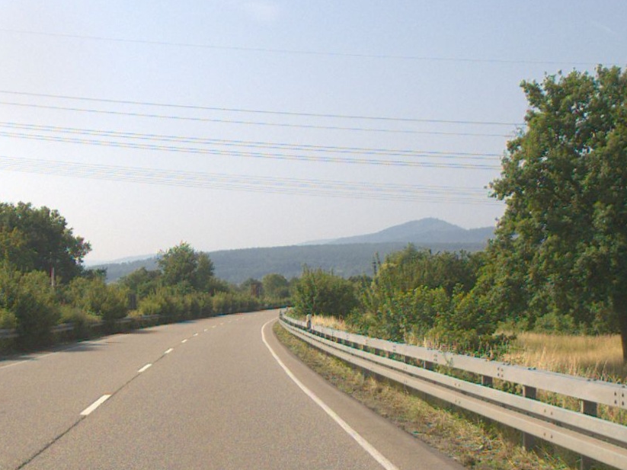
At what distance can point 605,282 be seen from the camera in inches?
2507

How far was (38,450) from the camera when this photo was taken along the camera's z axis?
13315mm

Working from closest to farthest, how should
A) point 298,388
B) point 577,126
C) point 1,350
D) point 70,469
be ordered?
point 70,469 → point 298,388 → point 1,350 → point 577,126

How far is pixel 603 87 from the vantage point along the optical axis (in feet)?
230

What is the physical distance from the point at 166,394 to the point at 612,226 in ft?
152

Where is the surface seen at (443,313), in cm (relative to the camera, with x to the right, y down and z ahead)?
(438, 254, 4189)

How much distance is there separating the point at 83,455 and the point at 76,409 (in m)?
6.25

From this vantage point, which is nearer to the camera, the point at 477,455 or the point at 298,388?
the point at 477,455

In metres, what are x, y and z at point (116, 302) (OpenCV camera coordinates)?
(-11.64, 3.81, 72.18)

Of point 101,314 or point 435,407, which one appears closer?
point 435,407

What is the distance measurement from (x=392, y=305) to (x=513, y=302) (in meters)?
22.3

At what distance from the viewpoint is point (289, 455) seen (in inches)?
518

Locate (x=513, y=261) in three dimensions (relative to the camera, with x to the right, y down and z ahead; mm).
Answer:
(10524, 1354, 65860)

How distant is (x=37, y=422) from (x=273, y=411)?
3.89 meters

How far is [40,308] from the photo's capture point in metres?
43.5

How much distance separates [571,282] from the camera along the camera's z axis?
210ft

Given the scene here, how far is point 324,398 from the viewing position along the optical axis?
2196cm

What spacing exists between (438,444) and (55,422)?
5.39 m

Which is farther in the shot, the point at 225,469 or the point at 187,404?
the point at 187,404

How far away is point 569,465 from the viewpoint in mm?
11358

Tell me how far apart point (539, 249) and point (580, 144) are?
8600 mm

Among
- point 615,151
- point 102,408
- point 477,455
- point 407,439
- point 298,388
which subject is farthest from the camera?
point 615,151

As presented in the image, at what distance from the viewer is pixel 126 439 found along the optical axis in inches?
571
